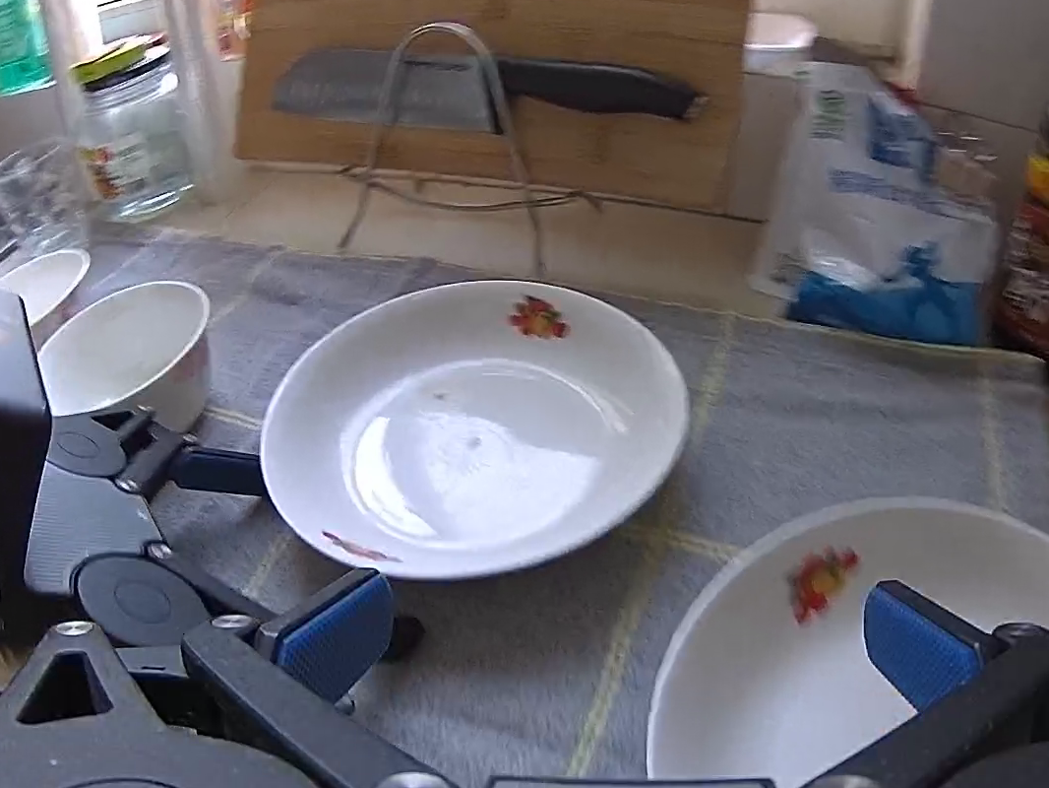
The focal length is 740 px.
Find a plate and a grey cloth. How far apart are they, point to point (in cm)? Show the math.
Plate: at (466, 430), depth ≈ 33.0 cm
Grey cloth: at (532, 671), depth ≈ 24.4 cm
Gap in the image plane ≈ 9.0 cm
Depth gap = 33.0 − 24.4 = 8.6 cm
Total distance = √(gap in the image plane² + depth gap²) = √(9.0² + 8.6²) = 12.4 cm
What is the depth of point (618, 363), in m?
0.352
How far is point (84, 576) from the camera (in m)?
0.142
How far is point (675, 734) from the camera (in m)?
0.208
